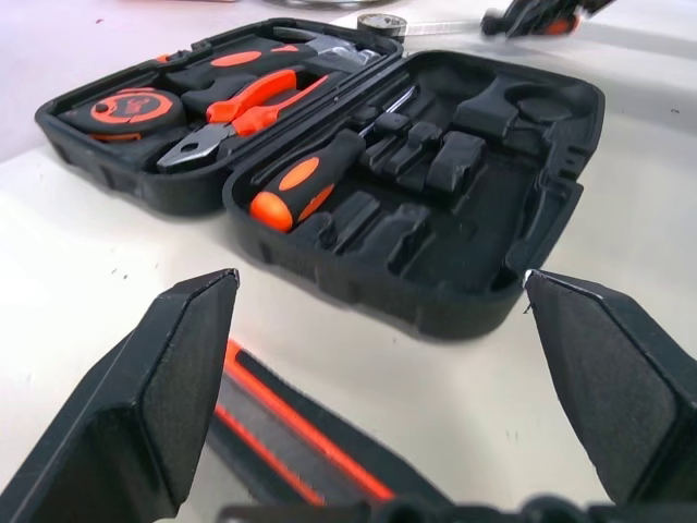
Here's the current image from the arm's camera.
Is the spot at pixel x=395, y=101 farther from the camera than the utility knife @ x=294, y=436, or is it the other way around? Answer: The spot at pixel x=395, y=101, by depth.
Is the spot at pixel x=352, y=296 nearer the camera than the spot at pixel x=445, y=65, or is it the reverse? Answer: Going with the spot at pixel x=352, y=296.
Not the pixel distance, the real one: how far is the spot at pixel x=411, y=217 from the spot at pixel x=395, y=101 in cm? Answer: They're about 13.5 cm apart.
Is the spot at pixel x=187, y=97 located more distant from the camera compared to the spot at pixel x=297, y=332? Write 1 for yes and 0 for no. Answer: 1
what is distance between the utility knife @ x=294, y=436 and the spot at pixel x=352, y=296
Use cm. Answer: I get 6.5 cm.
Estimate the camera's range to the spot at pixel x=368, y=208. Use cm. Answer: It's 21.6 cm away.
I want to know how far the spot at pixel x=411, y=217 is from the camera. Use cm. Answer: About 19.5 cm from the camera.
